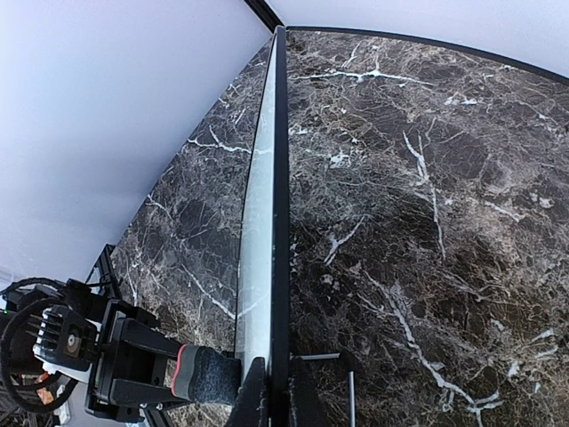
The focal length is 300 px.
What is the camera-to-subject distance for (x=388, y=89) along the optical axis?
0.393 metres

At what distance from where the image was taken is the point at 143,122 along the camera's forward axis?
2.086 feet

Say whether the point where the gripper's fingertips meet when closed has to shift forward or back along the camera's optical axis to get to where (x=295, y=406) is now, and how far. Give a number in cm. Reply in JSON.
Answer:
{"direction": "back", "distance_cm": 2.9}

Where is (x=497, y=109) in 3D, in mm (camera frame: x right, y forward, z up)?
(267, 286, 126)

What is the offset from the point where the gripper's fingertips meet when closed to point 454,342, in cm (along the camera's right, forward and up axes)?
(16.6, 14.0, -6.7)

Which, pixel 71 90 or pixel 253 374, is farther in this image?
pixel 71 90

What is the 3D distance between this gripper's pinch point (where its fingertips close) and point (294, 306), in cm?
26.2

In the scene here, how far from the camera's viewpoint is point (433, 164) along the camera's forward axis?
315 mm

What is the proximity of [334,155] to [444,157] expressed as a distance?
0.150m

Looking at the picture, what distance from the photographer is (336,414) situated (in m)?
0.266

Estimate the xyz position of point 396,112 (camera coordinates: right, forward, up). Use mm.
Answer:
(161, 370, 135)

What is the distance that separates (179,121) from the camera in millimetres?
686

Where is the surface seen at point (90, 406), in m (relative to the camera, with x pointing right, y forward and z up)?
(-0.143, 0.170, -0.148)

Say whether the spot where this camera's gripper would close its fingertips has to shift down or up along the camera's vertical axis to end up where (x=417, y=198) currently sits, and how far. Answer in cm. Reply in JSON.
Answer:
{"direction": "up", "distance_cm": 6.9}

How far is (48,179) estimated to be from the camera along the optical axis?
556 millimetres

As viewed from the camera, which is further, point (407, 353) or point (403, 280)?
point (403, 280)

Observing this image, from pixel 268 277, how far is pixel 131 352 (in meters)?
0.178

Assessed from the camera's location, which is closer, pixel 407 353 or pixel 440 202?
pixel 407 353

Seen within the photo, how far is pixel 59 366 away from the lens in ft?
0.481

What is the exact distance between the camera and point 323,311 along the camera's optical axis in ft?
1.068

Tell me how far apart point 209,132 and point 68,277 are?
0.543 m

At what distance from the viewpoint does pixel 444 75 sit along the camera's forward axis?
347 mm

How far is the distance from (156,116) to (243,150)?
27.9 centimetres

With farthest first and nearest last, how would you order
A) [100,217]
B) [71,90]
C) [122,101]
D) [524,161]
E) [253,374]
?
[100,217], [122,101], [71,90], [524,161], [253,374]

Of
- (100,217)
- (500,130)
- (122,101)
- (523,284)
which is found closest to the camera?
(523,284)

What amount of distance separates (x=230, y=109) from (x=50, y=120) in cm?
40.2

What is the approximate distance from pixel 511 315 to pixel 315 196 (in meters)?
0.274
